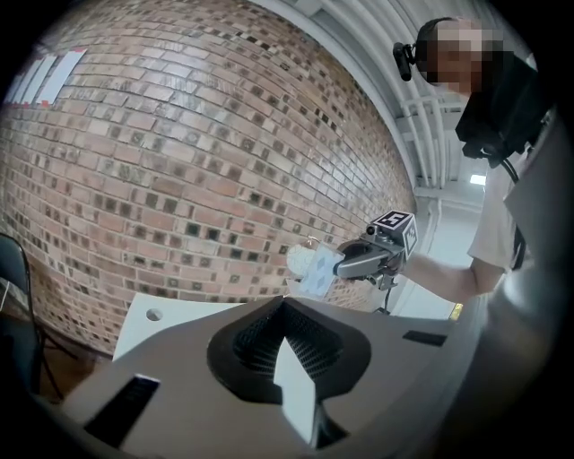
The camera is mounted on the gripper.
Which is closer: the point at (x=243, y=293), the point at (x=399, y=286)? The point at (x=243, y=293)
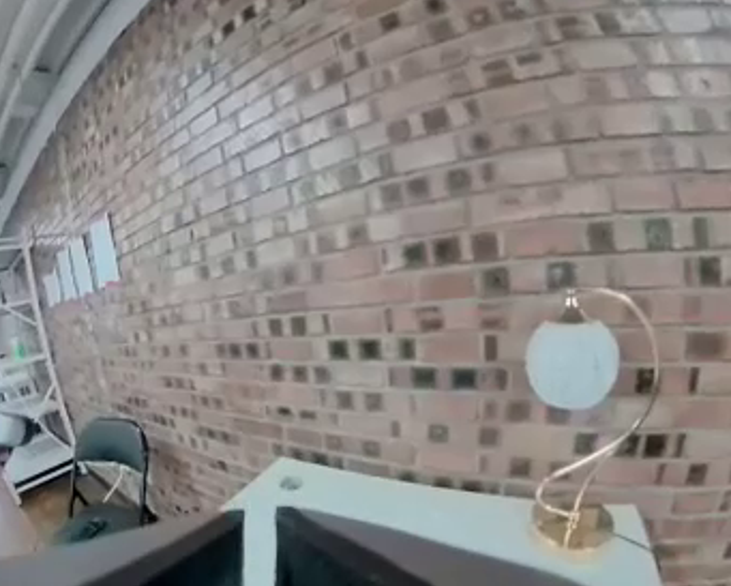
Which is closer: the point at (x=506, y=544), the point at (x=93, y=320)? The point at (x=506, y=544)
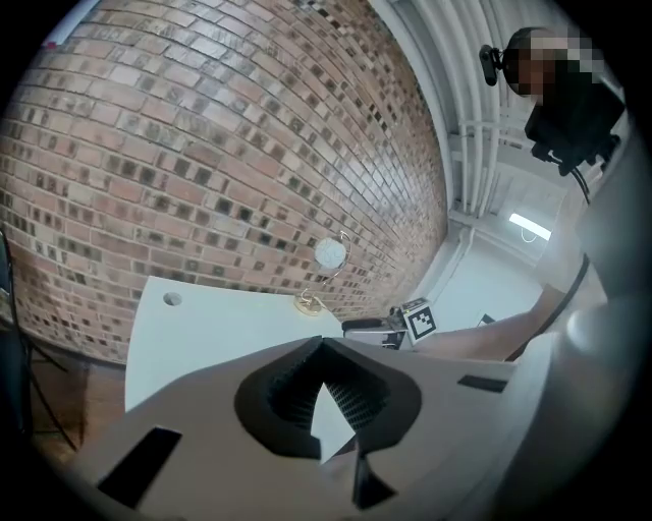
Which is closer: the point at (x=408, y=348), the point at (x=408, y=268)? The point at (x=408, y=348)
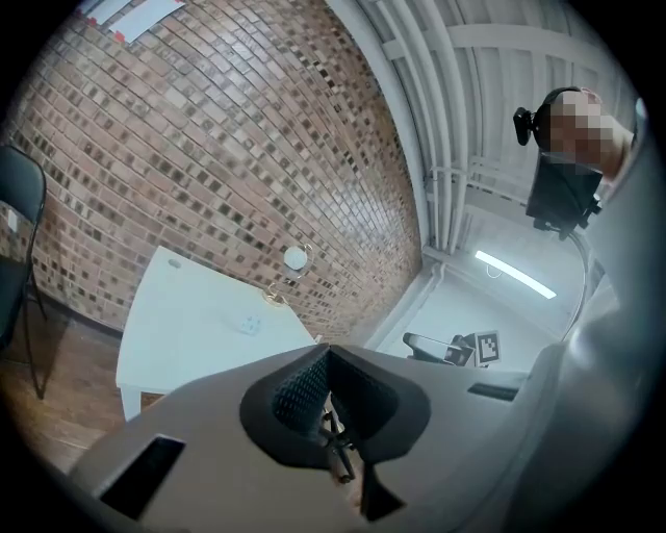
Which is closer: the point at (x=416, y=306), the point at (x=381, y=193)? The point at (x=381, y=193)
